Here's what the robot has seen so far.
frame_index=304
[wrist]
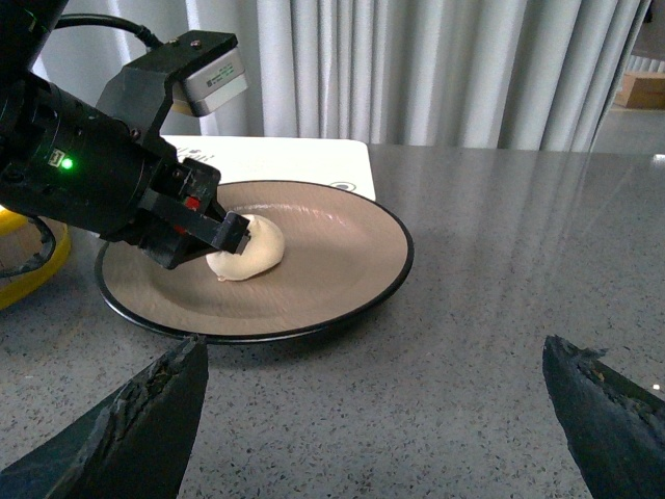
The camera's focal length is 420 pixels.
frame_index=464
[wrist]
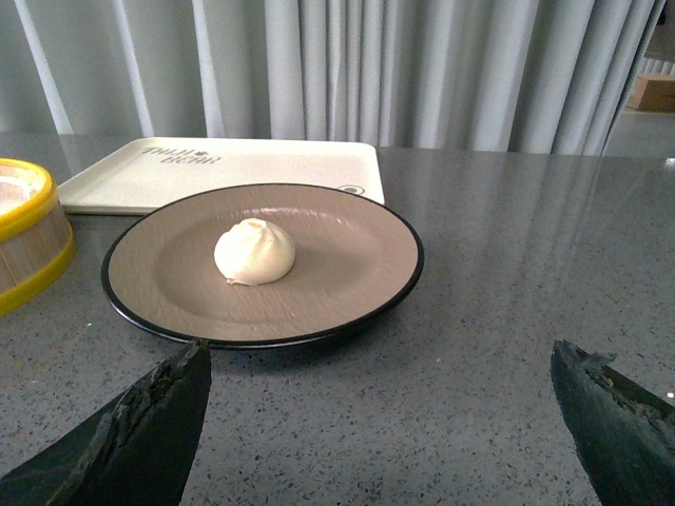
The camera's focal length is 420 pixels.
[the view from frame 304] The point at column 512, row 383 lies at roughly 25.0 cm from the camera.
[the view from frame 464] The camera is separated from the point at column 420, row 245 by 30.8 cm.
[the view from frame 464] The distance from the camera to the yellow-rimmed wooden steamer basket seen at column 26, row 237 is 31.2 cm.
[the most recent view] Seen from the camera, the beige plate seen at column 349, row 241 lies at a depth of 34.7 cm.
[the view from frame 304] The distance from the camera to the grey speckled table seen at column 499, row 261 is 37.8 cm.
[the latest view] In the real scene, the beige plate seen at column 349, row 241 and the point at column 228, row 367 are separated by 14.2 cm, point to point.
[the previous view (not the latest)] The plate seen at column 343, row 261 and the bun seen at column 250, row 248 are 7.5 cm apart.
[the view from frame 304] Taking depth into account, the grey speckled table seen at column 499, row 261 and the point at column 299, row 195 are 19.3 cm apart.
